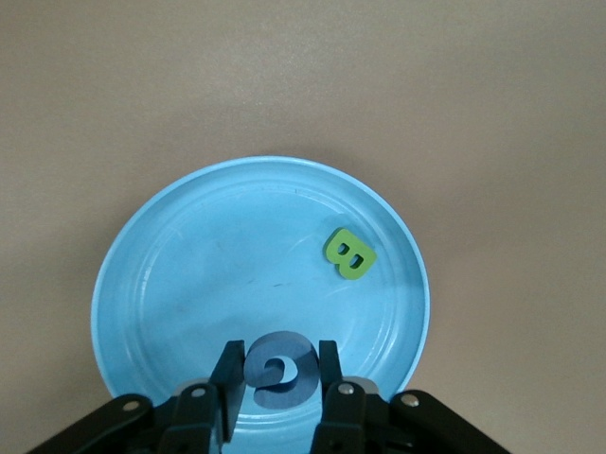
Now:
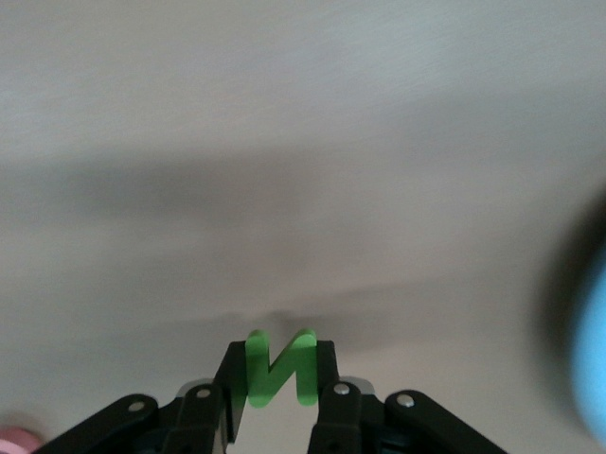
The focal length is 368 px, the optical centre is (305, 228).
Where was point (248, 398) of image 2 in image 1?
on the gripper
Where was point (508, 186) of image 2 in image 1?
[23, 297]
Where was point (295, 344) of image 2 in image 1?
moved
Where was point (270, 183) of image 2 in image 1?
out of view
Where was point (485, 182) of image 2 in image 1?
[1, 300]
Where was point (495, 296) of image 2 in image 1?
[68, 376]
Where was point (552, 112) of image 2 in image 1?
[21, 236]
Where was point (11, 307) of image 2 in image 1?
out of view
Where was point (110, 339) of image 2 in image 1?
out of view
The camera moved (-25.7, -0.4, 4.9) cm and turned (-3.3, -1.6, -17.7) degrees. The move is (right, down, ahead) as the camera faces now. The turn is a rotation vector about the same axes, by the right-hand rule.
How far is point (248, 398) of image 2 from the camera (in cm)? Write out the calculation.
Match in image 1: it moves with the camera, so can't triangulate
Depth ≈ 14.6 cm
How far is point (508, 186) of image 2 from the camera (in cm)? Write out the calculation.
Match in image 1: (23, 297)
Lens distortion: small
Without the rotation = (23, 297) rotated by (3.3, 1.6, 17.7) degrees = (35, 189)
Shift in x = 35 - 508 = -473 px
Pixels from centre = 35 - 305 = -270 px
Depth = (focal length · move right - pixels from centre · move ahead) / shift = (368 · (-25.7) - (-270) · 4.9) / (-473) = (-9457.6 - (-1323)) / (-473) = -8134.6 / (-473) = 17.2 cm
